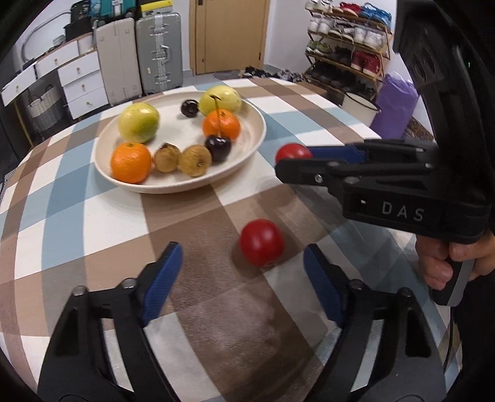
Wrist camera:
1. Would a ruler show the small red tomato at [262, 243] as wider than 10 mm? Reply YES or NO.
YES
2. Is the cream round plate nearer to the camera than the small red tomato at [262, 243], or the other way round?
small red tomato
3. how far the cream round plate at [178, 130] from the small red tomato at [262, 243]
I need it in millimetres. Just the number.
180
